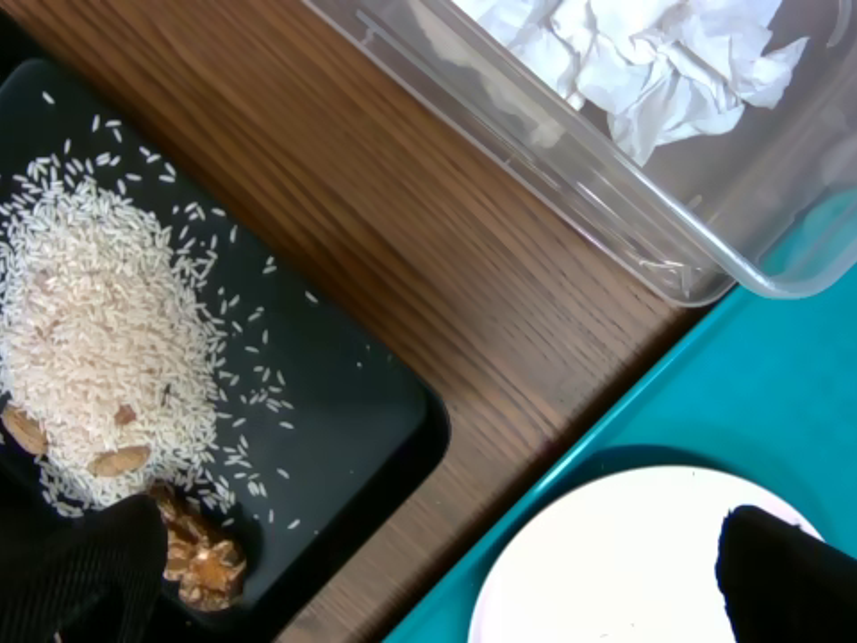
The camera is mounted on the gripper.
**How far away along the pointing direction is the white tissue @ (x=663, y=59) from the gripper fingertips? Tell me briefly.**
18.2 cm ahead.

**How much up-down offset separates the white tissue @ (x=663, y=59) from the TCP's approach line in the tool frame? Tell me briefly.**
6.5 cm up in the tool frame.

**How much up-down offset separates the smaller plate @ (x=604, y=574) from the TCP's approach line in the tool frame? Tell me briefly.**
Looks like 16.7 cm down.

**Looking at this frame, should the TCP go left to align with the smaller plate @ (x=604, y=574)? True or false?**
False.

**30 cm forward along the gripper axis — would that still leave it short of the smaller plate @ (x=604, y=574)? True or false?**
False.

